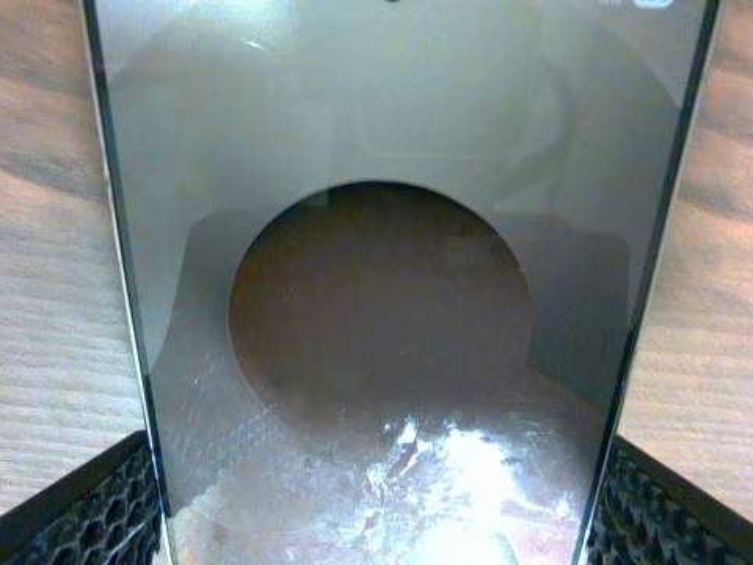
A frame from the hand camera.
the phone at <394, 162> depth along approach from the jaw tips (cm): 1.0
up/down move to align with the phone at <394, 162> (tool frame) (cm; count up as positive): 5.4
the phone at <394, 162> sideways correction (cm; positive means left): -0.3
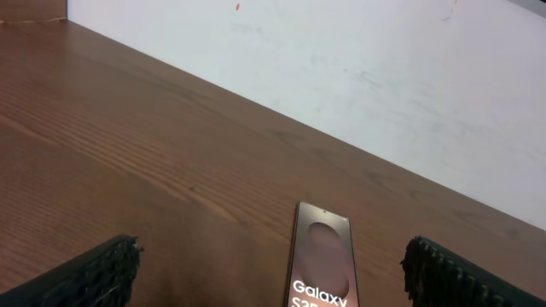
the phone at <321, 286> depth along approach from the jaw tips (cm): 12.4
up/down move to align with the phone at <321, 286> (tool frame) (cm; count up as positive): -17.5
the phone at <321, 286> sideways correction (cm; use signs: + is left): -4.8
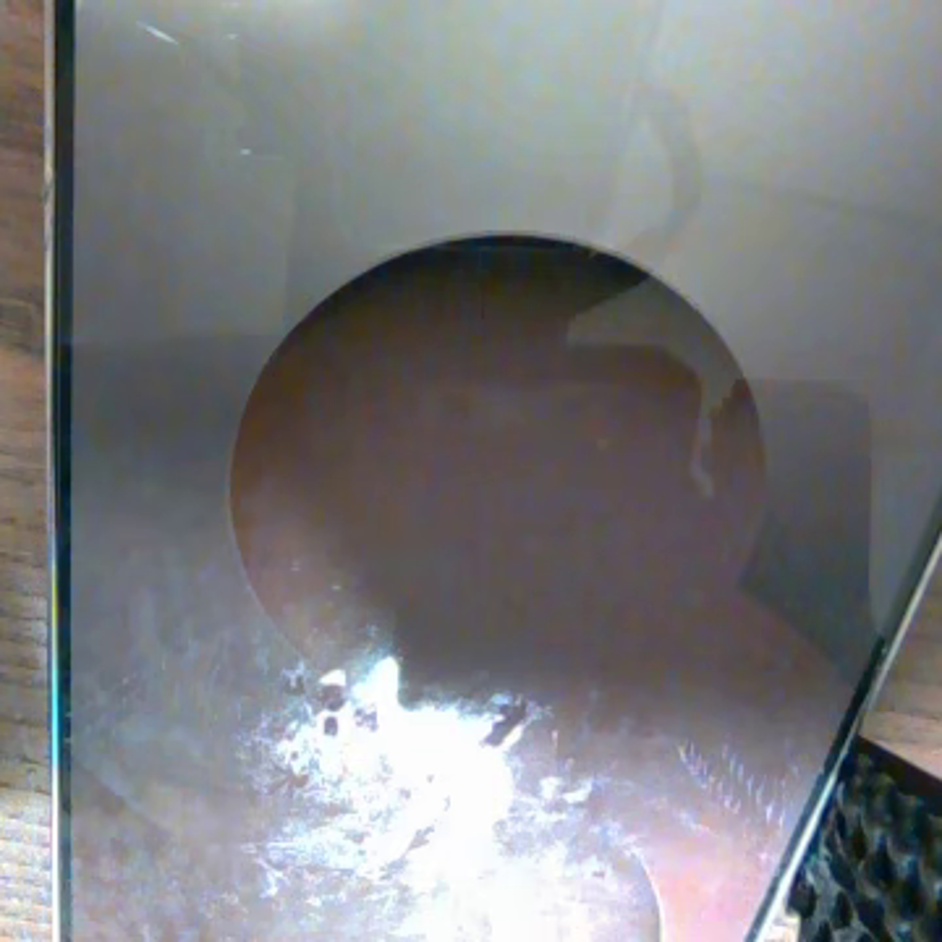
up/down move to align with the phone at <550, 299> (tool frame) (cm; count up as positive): 5.3
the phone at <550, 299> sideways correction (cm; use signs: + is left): -1.6
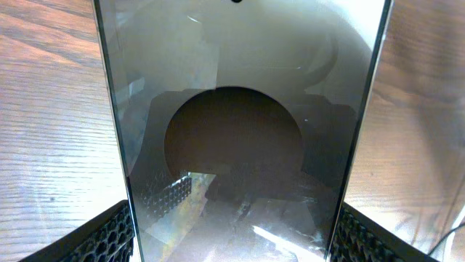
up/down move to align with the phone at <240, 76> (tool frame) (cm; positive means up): 5.4
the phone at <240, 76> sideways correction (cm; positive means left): -0.3
